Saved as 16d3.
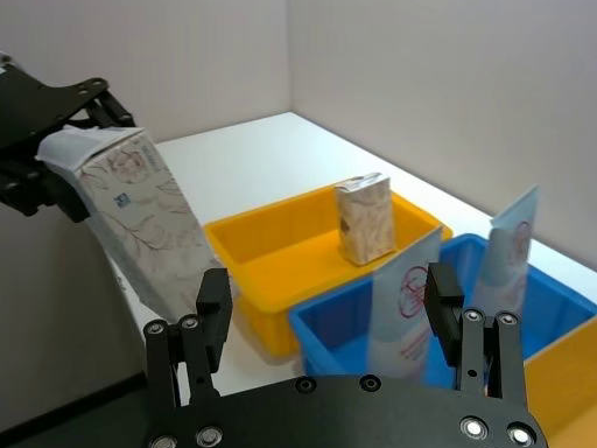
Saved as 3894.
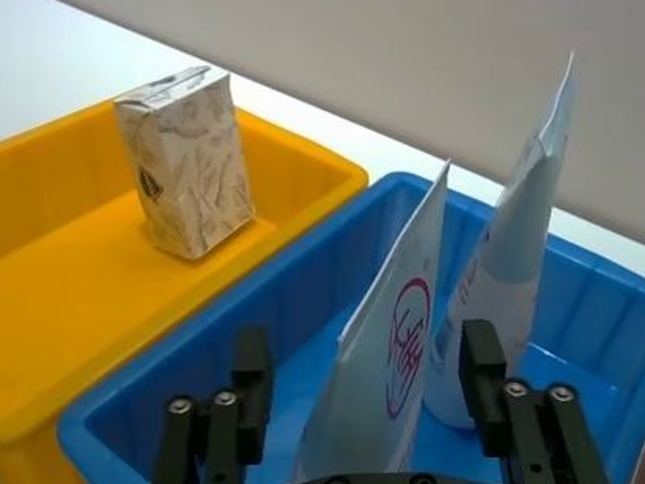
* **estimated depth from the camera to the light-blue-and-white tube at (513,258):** 0.212m
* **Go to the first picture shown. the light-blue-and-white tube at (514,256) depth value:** 0.337m
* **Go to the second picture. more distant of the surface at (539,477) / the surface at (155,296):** The surface at (155,296)
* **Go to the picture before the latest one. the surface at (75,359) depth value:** 1.107m
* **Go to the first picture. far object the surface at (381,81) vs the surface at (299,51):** The surface at (299,51)
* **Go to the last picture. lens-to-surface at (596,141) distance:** 0.390m
